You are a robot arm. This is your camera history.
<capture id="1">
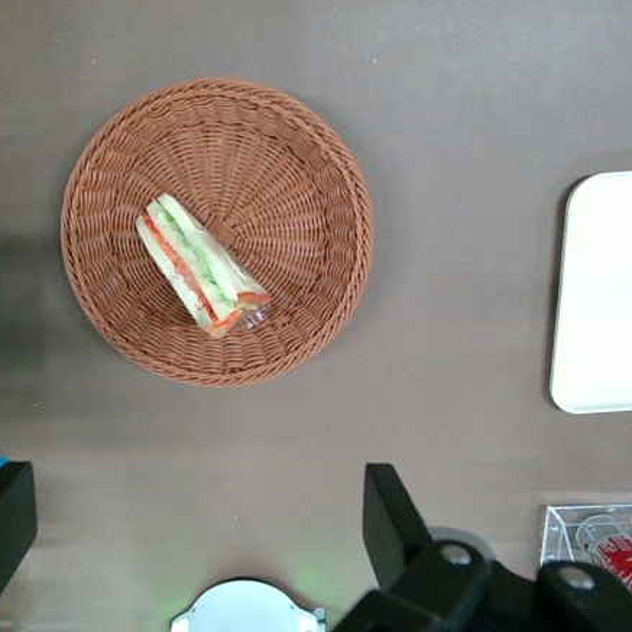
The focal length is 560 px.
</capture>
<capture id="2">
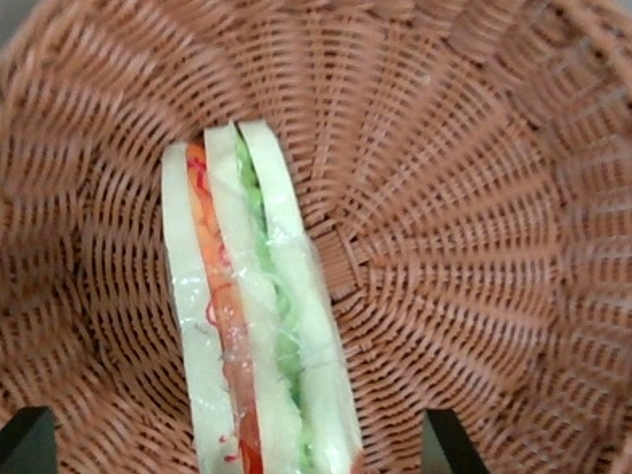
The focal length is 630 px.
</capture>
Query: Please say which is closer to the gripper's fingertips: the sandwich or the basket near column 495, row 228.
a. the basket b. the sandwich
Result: b.
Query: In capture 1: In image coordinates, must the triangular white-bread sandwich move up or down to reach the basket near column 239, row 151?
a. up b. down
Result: a.
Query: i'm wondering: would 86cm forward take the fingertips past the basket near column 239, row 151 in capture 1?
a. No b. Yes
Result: b.
